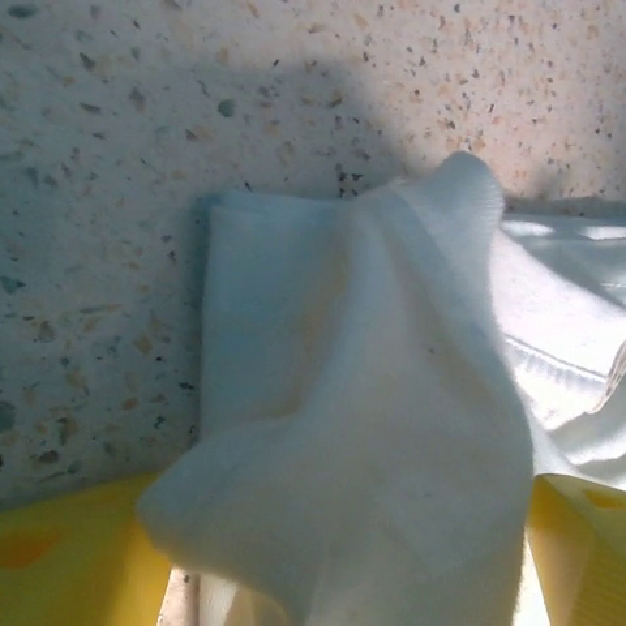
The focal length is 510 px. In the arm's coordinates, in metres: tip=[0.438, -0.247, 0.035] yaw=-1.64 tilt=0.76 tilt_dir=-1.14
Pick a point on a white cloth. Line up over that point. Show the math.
White cloth: at (355, 483)
Spot straight below the gripper: (352, 498)
Gap right in the image: about -0.003 m
Gap up in the image: about 0.007 m
Image right, in the arm's axes = (cos(yaw), sin(yaw)) = (cos(-1.64), sin(-1.64)) = (-0.069, -0.998)
Image up, in the arm's axes = (-sin(yaw), cos(yaw)) = (0.998, -0.069)
Move = gap right * image right + gap up * image up = -0.003 * (-0.069, -0.998) + 0.007 * (0.998, -0.069) = (0.007, 0.003) m
Target = tip + move = (0.438, -0.247) + (0.007, 0.003) = (0.445, -0.244) m
Length of the move = sqrt(0.007^2 + 0.003^2) = 0.008 m
Lined up to begin with (within 0.02 m)? 0.008 < 0.02, so yes
